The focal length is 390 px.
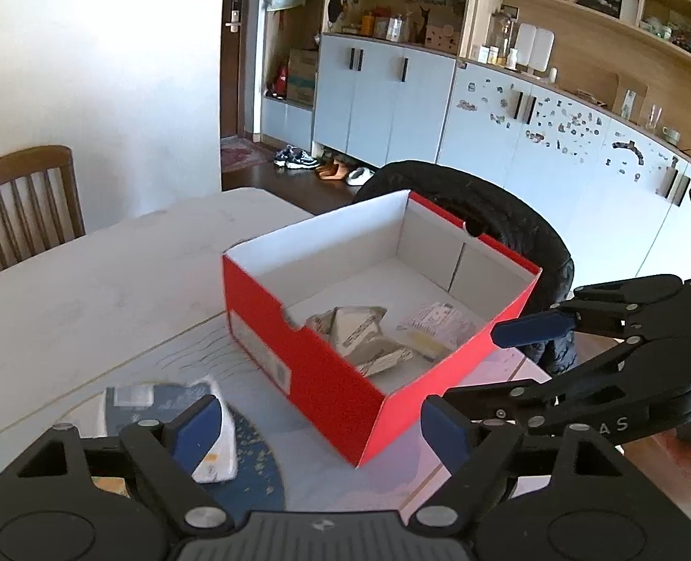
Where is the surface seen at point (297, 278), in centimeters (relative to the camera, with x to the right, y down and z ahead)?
(-5.4, -0.2, 44.3)

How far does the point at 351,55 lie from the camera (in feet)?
7.019

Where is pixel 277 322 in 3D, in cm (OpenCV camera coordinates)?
(-5.5, 3.4, 31.7)

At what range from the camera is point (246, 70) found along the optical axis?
2748 millimetres

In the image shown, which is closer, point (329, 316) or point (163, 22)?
point (329, 316)

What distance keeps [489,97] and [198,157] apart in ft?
4.521

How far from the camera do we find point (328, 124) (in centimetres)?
250.7

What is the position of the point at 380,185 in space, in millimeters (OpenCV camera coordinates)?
(78, -210, 851)

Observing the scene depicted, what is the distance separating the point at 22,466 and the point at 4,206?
1.200 m

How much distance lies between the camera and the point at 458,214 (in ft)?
2.580

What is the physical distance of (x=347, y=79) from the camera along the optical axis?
2.236 meters

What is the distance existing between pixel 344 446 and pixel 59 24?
3.927 feet

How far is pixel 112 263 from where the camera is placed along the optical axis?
0.483 m

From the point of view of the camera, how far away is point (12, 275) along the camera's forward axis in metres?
0.429

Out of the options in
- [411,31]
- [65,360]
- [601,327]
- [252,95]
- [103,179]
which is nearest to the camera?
[601,327]

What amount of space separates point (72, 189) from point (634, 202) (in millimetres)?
2127

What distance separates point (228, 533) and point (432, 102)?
2.181 m

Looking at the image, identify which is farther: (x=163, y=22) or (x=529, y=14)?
(x=529, y=14)

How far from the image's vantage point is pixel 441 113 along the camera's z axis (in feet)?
6.302

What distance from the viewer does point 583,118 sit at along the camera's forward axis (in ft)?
4.638

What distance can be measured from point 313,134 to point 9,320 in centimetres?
252.8

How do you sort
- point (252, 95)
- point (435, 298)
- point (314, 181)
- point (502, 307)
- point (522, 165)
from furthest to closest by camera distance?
point (252, 95) → point (314, 181) → point (522, 165) → point (435, 298) → point (502, 307)

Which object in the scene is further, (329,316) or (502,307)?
(502,307)
